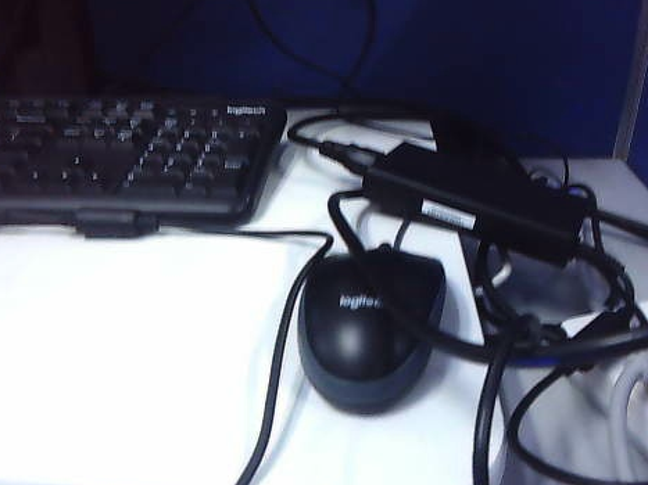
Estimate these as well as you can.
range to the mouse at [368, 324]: 23.7 cm
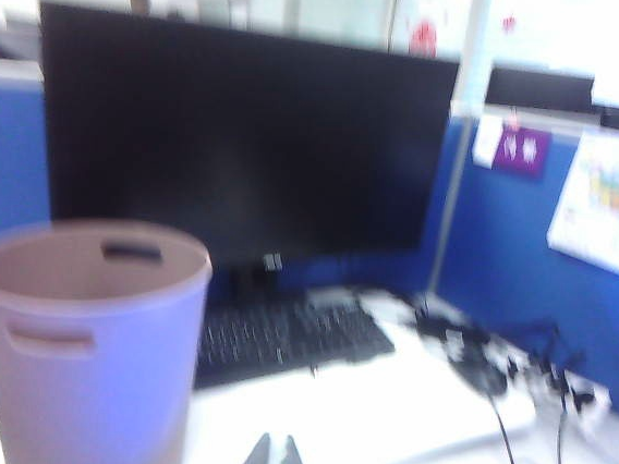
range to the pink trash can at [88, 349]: 39.2 cm
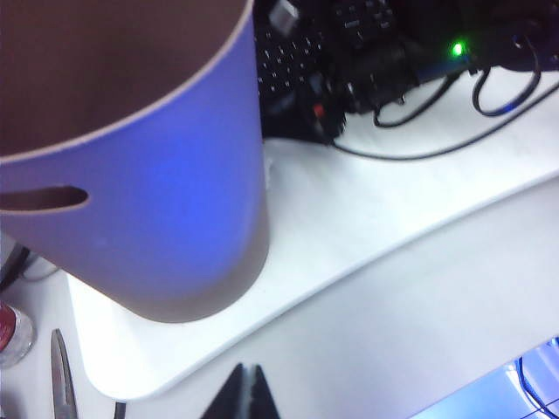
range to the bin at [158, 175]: 18.1 cm
